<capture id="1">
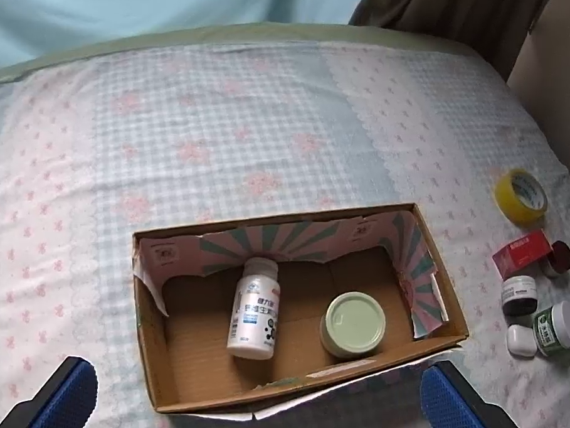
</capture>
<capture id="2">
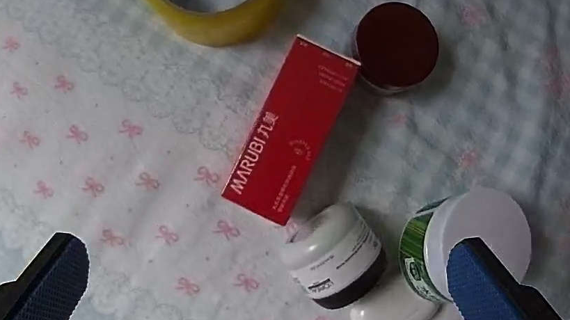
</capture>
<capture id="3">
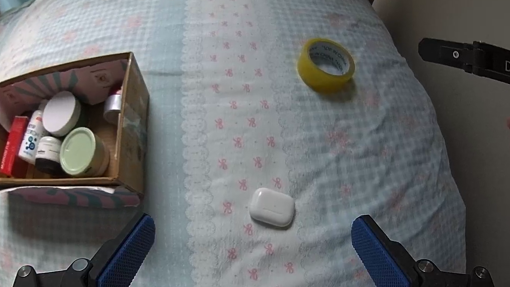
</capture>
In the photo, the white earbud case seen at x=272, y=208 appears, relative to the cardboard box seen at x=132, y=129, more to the right.
